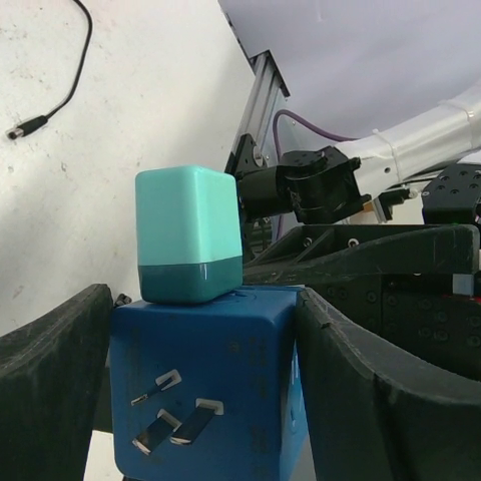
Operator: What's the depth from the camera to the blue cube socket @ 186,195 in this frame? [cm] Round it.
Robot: 14 cm
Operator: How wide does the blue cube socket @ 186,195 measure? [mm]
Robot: 38 mm
